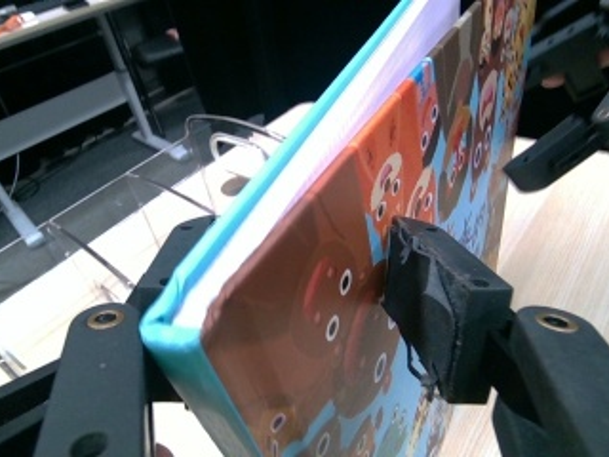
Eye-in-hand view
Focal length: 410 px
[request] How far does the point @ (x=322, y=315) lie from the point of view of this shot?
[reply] I'd estimate 8.7 cm.
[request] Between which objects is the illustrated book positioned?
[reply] The illustrated book is positioned between the black jaws of the gripper.
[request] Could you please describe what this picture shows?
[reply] A black robotic gripper holds a colorfully illustrated book with cartoon characters above a light wooden surface, with a clear rack-like object and another table in the background.
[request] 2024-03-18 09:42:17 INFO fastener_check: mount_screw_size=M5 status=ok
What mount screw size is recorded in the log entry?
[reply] The recorded mount screw size is M5.
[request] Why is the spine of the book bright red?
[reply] The spine of the book is not red; it is light blue or turquoise.
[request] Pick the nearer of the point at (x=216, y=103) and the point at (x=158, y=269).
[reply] the point at (x=158, y=269)
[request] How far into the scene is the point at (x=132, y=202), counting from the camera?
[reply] The camera is 38.2 cm from the point at (x=132, y=202).
